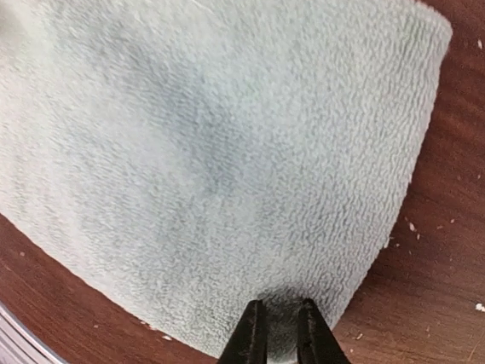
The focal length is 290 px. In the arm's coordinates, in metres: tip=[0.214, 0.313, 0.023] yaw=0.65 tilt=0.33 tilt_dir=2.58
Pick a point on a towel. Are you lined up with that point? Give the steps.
Towel: at (215, 117)
Spot straight below the gripper: (283, 301)
Error right in the picture ≈ -0.022 m
Error up in the picture ≈ 0.068 m
Picture right, in the arm's axes = (cos(yaw), sin(yaw)) = (cos(0.65), sin(0.65)) = (0.796, 0.605)
Picture up, in the arm's axes = (-sin(yaw), cos(yaw)) = (-0.605, 0.796)
Move = error right × picture right + error up × picture up = -0.022 × (0.796, 0.605) + 0.068 × (-0.605, 0.796) = (-0.059, 0.041) m
Target = tip + move = (0.214, 0.313) + (-0.059, 0.041) = (0.155, 0.354) m
Distance to move = √((-0.059)² + 0.041²) = 0.072 m
Lined up (within 0.02 m)? 0.072 ≥ 0.02, so no
